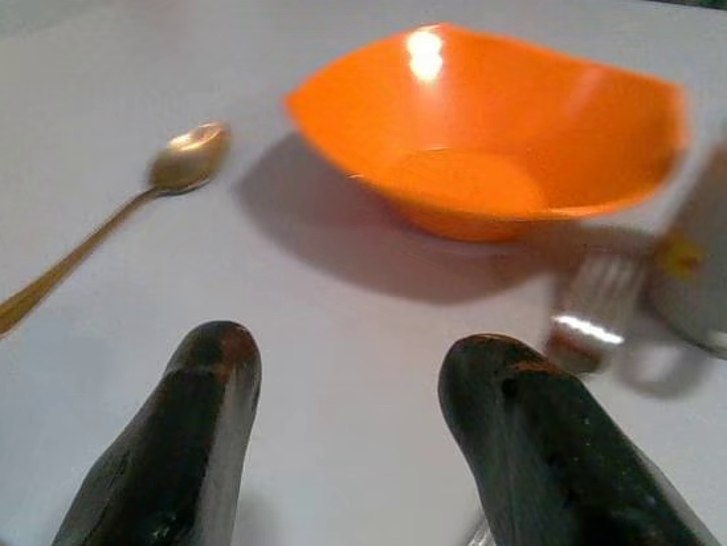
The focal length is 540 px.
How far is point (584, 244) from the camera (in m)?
0.263
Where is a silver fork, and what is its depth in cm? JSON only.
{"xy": [592, 316], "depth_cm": 22.9}
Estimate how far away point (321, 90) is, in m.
0.275
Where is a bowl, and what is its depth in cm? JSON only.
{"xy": [486, 126], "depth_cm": 31.8}
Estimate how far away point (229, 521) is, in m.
0.079
